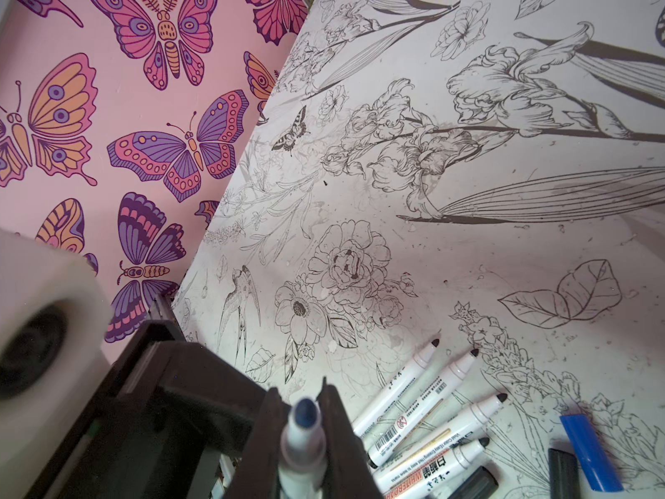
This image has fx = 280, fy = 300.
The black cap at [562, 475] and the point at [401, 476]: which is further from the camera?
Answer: point at [401, 476]
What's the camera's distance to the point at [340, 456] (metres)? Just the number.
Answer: 0.067
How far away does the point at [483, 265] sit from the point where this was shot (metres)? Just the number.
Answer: 0.250
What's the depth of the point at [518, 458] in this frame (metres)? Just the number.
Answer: 0.206
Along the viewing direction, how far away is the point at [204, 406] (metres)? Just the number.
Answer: 0.100
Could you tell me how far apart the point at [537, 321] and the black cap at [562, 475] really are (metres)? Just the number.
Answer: 0.084
